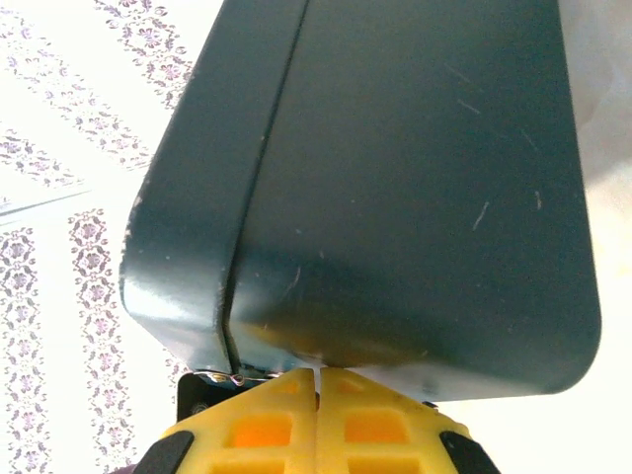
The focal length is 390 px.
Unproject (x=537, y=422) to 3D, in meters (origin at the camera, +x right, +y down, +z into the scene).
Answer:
(0.113, 0.092, 0.196)

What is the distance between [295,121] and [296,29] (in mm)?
20

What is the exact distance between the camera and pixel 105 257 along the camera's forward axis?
69.8cm

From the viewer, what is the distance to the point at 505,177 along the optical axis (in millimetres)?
67

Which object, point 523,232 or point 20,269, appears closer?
point 523,232

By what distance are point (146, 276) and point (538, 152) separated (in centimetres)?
6.9

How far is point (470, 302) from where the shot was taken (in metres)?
0.061

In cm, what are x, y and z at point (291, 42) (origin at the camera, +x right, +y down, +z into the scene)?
(-0.4, -3.6, 7.0)

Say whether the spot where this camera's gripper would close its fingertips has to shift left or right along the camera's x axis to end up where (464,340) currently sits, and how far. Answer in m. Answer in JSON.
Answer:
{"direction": "right", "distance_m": 0.023}

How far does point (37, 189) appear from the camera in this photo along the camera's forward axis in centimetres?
68.4

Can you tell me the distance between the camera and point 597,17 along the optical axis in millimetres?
100

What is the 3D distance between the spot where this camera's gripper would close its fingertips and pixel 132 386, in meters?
0.659

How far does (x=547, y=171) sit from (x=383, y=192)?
0.031 metres

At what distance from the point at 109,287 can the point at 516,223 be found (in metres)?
0.742

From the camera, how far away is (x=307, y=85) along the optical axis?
0.067 metres

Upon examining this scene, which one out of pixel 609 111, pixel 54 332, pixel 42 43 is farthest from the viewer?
pixel 54 332

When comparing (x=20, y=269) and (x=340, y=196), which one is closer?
(x=340, y=196)

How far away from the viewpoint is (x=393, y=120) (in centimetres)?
6.7

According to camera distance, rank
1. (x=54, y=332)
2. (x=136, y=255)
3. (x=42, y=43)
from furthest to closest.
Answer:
1. (x=54, y=332)
2. (x=42, y=43)
3. (x=136, y=255)

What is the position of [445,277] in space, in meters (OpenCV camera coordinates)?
(0.020, 0.006, 0.061)

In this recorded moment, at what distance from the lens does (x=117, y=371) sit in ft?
2.121

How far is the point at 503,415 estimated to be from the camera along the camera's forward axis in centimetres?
23.9

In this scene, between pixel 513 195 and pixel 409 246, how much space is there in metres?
0.022

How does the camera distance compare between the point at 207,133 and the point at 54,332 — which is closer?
the point at 207,133

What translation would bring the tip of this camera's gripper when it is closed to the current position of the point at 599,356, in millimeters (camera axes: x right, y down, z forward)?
(99, 5, 42)

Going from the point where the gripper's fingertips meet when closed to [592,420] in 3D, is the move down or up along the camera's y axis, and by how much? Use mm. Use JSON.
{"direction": "down", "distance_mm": 35}

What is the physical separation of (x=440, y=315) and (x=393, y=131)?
0.103ft
